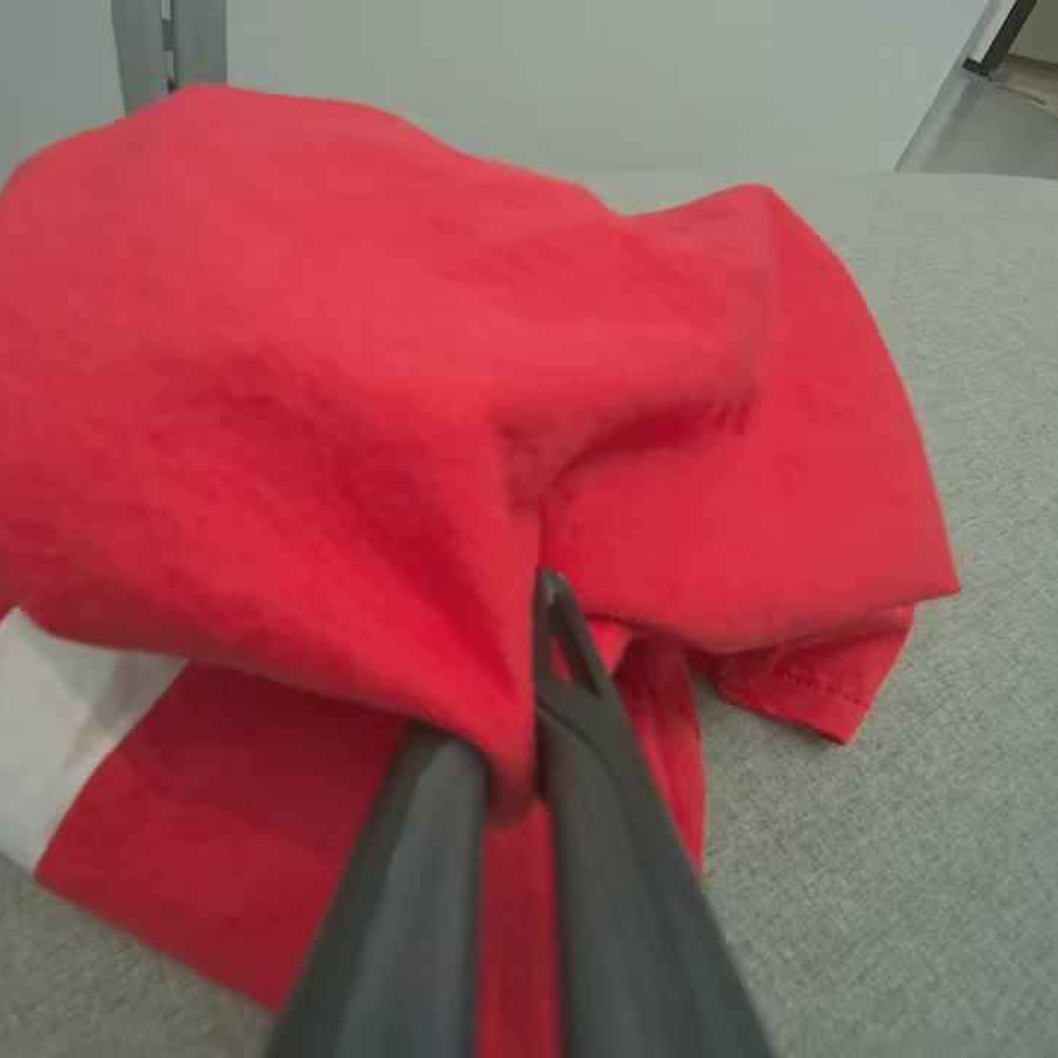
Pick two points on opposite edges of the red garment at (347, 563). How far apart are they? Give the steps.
Physical span ~ 16.1 cm
Opposite edges: (81, 904), (618, 216)
Span in pixels = sqrt((618 - 81)**2 + (904 - 216)**2) = 873 px
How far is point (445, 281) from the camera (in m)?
0.126
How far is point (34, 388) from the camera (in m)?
0.102
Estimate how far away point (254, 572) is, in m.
0.085
